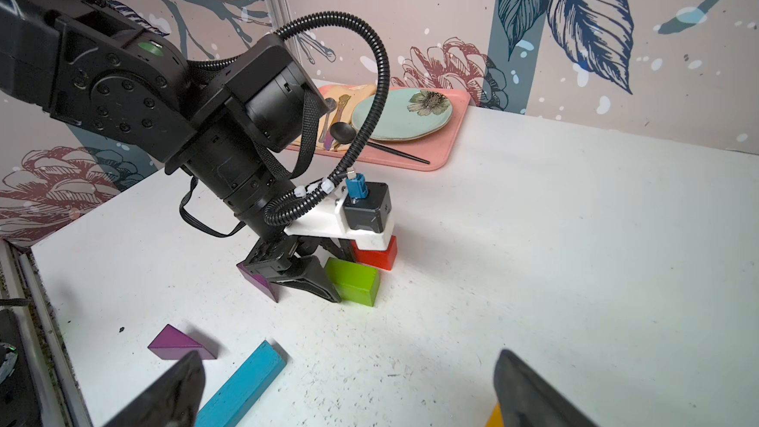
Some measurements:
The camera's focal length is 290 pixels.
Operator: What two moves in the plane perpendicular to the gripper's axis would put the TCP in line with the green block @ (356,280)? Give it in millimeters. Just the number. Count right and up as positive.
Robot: (5, -127)
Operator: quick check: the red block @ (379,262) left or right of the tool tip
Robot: right
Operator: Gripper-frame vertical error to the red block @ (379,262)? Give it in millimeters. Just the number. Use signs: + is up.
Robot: -131
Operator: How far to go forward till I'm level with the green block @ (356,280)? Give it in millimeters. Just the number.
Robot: 184
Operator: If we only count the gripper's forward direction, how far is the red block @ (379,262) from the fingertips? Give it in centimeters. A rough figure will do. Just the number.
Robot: 22
